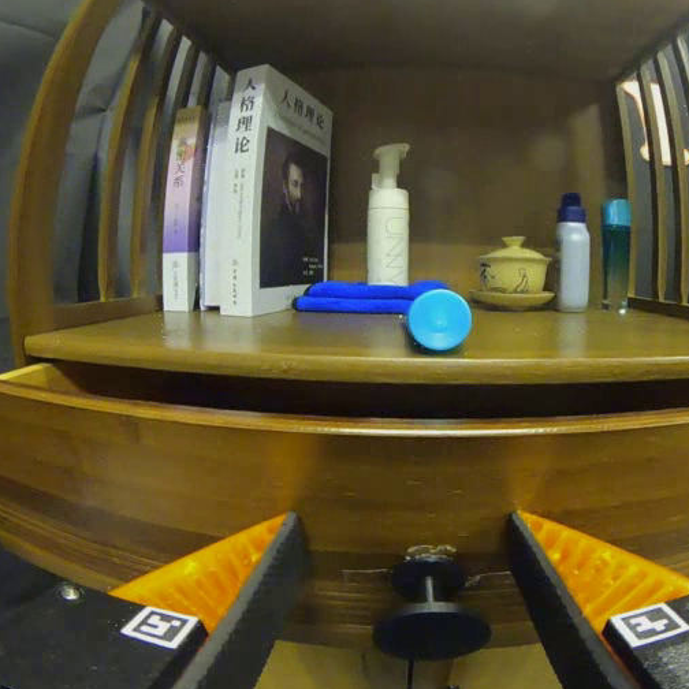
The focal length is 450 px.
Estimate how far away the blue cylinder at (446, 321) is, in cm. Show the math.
Real span ≈ 3.4 cm
Edge pixels: (405, 321), (472, 321)
Apparent span = 472 − 405 = 67 px
Depth = focal length × real span / apparent span = 450 × 3.4 / 67 = 22.8 cm
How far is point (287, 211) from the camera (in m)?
0.408
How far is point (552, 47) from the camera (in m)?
0.423
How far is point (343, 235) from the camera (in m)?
0.544
